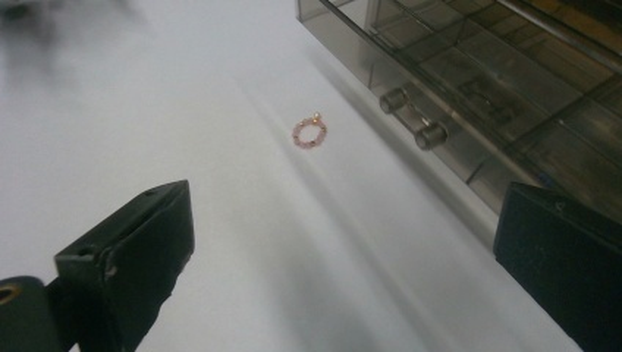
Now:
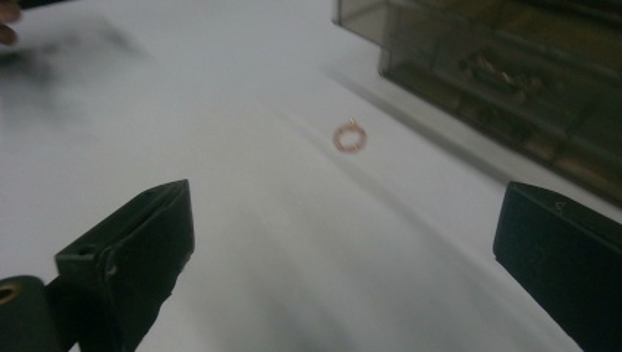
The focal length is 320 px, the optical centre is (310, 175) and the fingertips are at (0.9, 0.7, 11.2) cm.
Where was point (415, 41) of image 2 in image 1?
[391, 37]
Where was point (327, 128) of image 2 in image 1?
[289, 120]
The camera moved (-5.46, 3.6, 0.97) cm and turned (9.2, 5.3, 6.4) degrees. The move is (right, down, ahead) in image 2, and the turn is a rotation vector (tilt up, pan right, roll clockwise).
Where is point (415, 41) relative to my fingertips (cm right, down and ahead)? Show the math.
Same point in image 1: (391, 37)
Lens distortion: small
With the camera's turn undone = (391, 37) rotated by (-9.2, -5.3, -6.4) degrees = (345, 90)
Parallax in x = 345 - 415 = -70 px
Pixels from centre = 345 - 310 = 35 px
Depth = (focal length · move right - pixels from centre · move ahead) / parallax = (320 · (-5.46) - 35 · 0.97) / (-70) = (-1747.2 - 33.95) / (-70) = -1781.15 / (-70) = 25.4 cm
Right of the camera = (x - centre x) · depth / focal length = (415 - 310) · 25.4 / 320 = 8.3 cm
Down from the camera = (y - centre y) · depth / focal length = (41 - 175) · 25.4 / 320 = -10.6 cm
From the fingertips = (right, down, depth) - fingertips = (8.3, -10.6, 25.4) - (0.9, 0.7, 11.2) = (7.4, -11.3, 14.2) cm
Is that point where the fingertips would close? no
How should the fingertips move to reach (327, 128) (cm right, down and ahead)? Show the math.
Same point in image 1: (289, 120)
Lens distortion: small
With the camera's turn undone = (289, 120) rotated by (-9.2, -5.3, -6.4) degrees = (256, 176)
Parallax in x = 256 - 327 = -71 px
Pixels from centre = 256 - 310 = -54 px
Depth = (focal length · move right - pixels from centre · move ahead) / parallax = (320 · (-5.46) - (-54) · 0.97) / (-71) = (-1747.2 - (-52.38)) / (-71) = -1694.82 / (-71) = 23.9 cm
Right of the camera = (x - centre x) · depth / focal length = (327 - 310) · 23.9 / 320 = 1.3 cm
Down from the camera = (y - centre y) · depth / focal length = (128 - 175) · 23.9 / 320 = -3.5 cm
From the fingertips = (right, down, depth) - fingertips = (1.3, -3.5, 23.9) - (0.9, 0.7, 11.2) = (0.4, -4.2, 12.7) cm
Is that point where the fingertips would close? no
